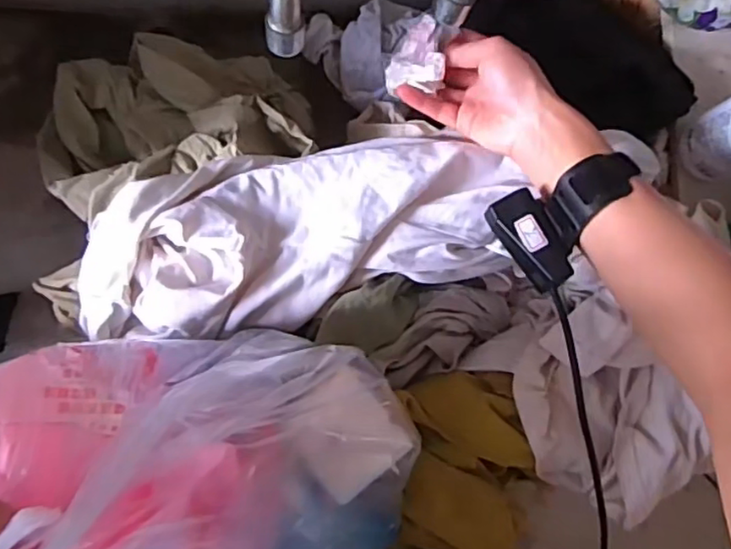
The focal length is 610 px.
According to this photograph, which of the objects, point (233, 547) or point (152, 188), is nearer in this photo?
point (233, 547)

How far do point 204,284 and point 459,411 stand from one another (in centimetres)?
21.3

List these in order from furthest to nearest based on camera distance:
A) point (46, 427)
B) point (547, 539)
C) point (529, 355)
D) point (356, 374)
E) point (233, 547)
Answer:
point (547, 539), point (529, 355), point (356, 374), point (233, 547), point (46, 427)

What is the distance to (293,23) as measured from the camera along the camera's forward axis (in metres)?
0.362

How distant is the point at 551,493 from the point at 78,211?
1.517ft

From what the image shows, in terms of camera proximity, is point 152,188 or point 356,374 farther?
point 152,188

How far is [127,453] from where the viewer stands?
9.31 inches

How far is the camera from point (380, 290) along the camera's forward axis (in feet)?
1.556

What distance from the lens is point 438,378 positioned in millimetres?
487

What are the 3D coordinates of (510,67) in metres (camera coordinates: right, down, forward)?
(0.104, -0.148, 0.441)

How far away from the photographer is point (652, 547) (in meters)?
0.529

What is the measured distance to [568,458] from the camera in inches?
18.14

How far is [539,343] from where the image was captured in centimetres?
45.7

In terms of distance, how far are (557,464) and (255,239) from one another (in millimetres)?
284

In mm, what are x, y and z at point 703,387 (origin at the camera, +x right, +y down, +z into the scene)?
(189, 63, 346)

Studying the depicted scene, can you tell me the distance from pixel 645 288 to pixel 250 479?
25.9 cm

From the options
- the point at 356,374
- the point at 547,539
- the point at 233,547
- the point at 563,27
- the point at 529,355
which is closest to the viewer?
the point at 233,547

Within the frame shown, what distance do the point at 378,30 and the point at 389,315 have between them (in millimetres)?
320

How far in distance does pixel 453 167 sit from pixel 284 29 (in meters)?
0.180

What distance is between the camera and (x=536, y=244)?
415 millimetres

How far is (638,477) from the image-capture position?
1.452 ft

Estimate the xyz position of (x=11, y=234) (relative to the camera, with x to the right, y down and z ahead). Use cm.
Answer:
(-34.5, -3.9, 59.6)

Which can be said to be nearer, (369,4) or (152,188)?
(152,188)
